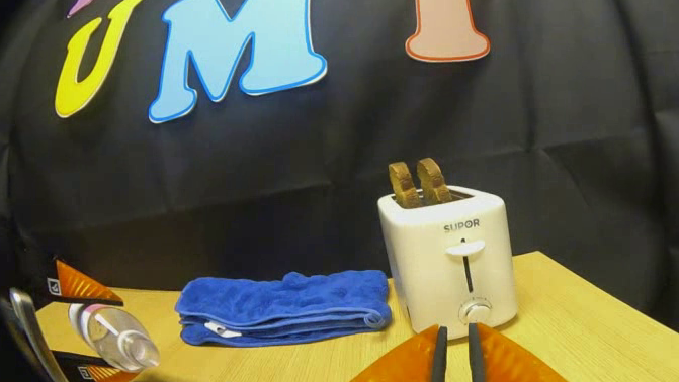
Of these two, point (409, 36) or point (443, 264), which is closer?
point (443, 264)

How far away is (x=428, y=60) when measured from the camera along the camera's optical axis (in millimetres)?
479

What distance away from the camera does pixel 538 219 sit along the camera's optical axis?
0.475 meters

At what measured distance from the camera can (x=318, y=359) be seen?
307 millimetres

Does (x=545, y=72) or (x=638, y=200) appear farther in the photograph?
(x=545, y=72)

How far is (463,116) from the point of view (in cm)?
48.6

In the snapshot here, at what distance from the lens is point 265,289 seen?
1.518ft

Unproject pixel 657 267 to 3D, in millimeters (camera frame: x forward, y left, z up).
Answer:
(326, -505, -155)

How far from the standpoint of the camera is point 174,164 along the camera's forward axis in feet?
1.697

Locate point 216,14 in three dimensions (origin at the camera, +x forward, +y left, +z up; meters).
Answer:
(0.493, 0.265, 0.353)

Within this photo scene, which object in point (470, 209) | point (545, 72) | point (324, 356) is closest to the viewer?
point (470, 209)

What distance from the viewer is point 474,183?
49.4 cm

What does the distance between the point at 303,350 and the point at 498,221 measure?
267mm

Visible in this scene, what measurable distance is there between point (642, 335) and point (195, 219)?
2.074ft

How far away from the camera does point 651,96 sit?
1.017 feet

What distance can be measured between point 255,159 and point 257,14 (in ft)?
0.936

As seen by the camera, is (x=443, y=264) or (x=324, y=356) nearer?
(x=443, y=264)

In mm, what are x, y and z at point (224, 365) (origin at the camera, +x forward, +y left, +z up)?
(308, 153, -215)

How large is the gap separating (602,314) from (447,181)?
0.331 metres

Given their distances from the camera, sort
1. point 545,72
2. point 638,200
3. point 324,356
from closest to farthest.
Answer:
point 324,356 → point 638,200 → point 545,72

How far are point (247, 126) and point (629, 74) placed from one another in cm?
63.9

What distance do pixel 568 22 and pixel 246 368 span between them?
0.777 metres

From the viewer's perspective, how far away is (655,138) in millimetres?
316
